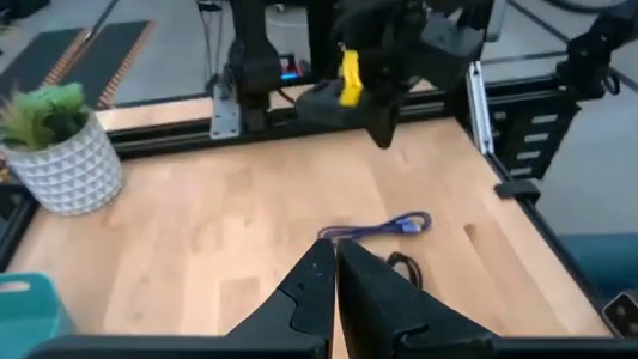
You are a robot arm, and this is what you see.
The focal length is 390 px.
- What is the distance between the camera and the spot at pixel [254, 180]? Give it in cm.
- The camera is 61.9 centimeters from the spot at pixel [254, 180].
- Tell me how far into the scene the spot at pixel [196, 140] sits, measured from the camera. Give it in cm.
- 67.6 centimeters or so.
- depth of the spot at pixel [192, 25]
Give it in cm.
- 336.6 centimeters.
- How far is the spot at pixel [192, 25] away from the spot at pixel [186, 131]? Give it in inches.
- Roughly 120.8 inches in a straight line.
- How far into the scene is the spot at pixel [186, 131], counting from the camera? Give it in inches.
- Its depth is about 27.7 inches.
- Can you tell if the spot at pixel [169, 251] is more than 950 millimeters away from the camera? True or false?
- False.
